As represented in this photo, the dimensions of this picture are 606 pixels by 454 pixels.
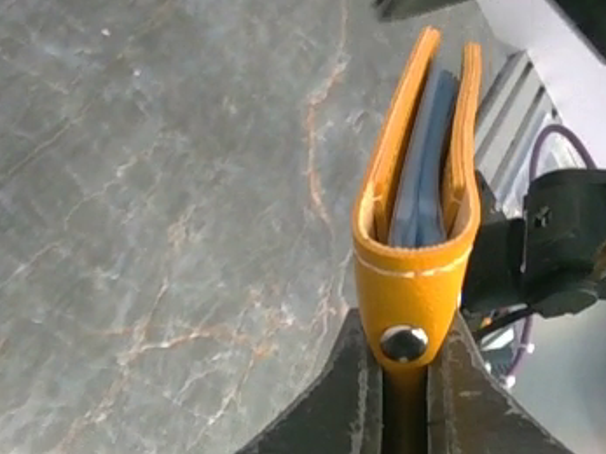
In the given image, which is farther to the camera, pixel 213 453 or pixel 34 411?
pixel 213 453

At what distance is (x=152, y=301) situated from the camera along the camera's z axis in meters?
0.38

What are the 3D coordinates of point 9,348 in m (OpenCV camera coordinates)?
(-0.116, 0.049, 0.324)

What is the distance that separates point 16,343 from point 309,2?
29.7cm

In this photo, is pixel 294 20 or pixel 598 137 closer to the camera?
pixel 294 20

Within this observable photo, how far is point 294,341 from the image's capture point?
43.6cm

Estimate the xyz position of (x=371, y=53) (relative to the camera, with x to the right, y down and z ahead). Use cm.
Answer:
(5.1, -12.7, 55.0)

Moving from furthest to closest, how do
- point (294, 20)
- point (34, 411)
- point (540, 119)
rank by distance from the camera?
point (540, 119), point (294, 20), point (34, 411)

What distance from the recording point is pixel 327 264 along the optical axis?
0.47 metres

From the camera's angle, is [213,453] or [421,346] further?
[213,453]

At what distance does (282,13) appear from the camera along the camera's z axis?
49.0 centimetres

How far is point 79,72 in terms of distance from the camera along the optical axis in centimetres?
37.3

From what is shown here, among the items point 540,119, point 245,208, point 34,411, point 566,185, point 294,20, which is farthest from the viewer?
point 540,119

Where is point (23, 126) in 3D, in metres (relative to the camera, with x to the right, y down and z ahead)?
(-0.119, -0.044, 0.348)

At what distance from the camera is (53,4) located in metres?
0.37

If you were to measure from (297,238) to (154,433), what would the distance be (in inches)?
5.69

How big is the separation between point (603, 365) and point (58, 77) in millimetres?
589

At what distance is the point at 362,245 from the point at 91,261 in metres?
0.27

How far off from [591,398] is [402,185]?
660 mm

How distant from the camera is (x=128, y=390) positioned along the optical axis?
35.6 cm

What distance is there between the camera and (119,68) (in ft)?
1.28

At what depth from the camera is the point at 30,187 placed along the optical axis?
0.34 metres

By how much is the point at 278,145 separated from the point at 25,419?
0.21m
